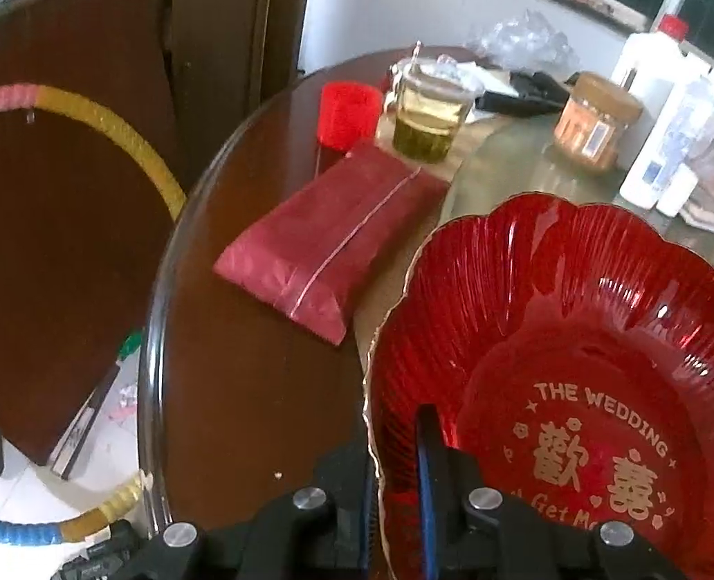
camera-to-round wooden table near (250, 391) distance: 19.9 cm
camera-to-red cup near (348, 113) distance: 32.9 cm
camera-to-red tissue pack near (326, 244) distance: 24.5 cm
